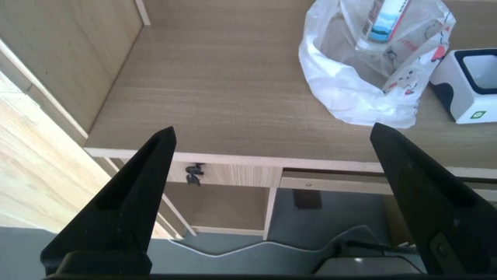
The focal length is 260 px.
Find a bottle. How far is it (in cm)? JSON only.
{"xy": [387, 12], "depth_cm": 42.2}
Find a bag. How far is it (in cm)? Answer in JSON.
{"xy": [347, 75], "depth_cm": 38.4}
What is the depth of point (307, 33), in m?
0.400
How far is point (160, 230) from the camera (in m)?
0.839
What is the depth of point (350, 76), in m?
0.381
